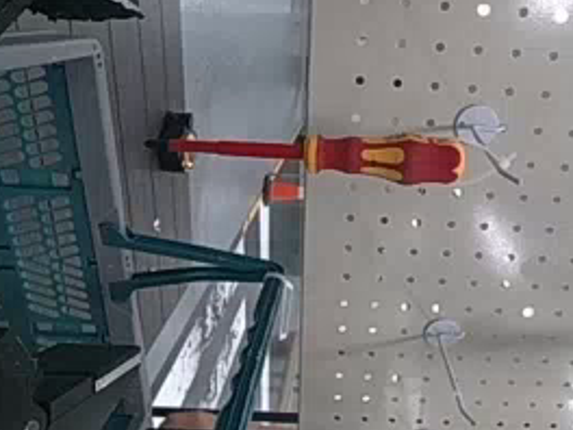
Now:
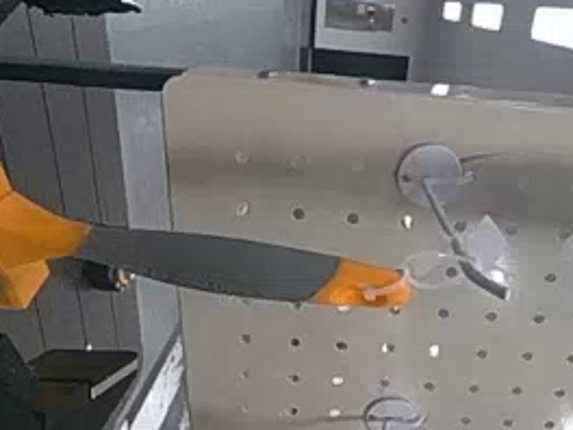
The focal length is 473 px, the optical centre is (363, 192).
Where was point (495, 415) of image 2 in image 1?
[563, 125]
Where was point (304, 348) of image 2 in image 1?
[409, 51]
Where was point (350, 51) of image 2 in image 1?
hidden
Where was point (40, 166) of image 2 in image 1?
[129, 28]
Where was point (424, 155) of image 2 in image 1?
out of view
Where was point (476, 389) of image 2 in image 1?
[547, 96]
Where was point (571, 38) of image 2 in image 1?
out of view
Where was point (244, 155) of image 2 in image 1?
out of view
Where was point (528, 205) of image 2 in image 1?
out of view
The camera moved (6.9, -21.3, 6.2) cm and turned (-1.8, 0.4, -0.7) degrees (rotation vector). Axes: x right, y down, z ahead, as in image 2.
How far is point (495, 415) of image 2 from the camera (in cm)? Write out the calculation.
Same point in image 1: (563, 125)
Lens distortion: small
Corrected for the turn = (563, 125) rotated by (1.8, -0.4, 0.7) degrees = (561, 112)
Parallax in y = 112 - 415 = -303 px
Pixels from centre = 112 - 192 = -80 px
Depth = (focal length * move down - pixels from centre * move ahead) / parallax = (473 * (-21.3) - (-80) * 6.2) / (-303) = (-10074.9 - (-496)) / (-303) = -9578.9 / (-303) = 31.6 cm
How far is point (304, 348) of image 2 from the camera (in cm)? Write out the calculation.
Same point in image 1: (409, 51)
Lens distortion: small
Corrected for the turn = (409, 51) rotated by (1.8, -0.4, 0.7) degrees = (408, 35)
Parallax in y = 35 - 348 = -313 px
Pixels from centre = 35 - 192 = -157 px
Depth = (focal length * move down - pixels from centre * move ahead) / parallax = (473 * (-21.3) - (-157) * 6.2) / (-313) = (-10074.9 - (-973.4)) / (-313) = -9101.5 / (-313) = 29.1 cm
